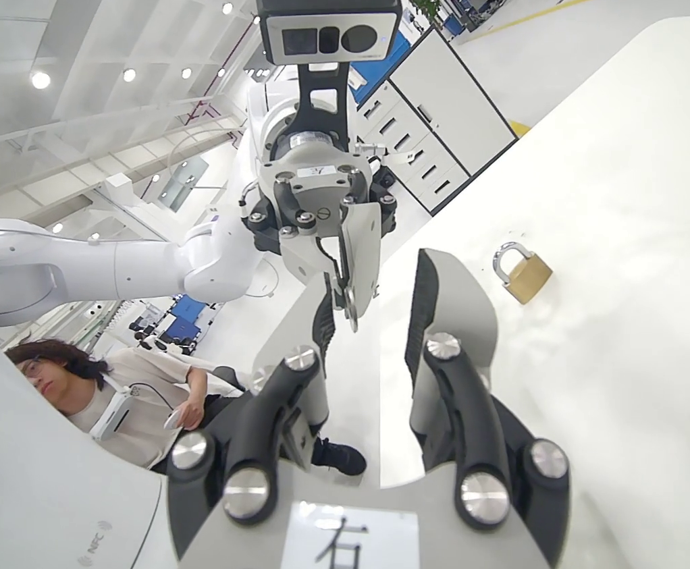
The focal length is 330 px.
> Tell me which of the surface at [43, 138] and the spot at [522, 271] sits nearer to the lens.
The spot at [522, 271].
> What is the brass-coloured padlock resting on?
The white table
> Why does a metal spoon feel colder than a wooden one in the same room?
Metal conducts heat away from your hand faster than wood does.
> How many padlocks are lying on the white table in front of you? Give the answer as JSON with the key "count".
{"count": 1}
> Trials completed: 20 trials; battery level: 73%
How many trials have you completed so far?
20 trials
> Estimate depth: the surface at [271, 210].
0.7 ft.
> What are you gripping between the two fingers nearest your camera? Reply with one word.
Nothing
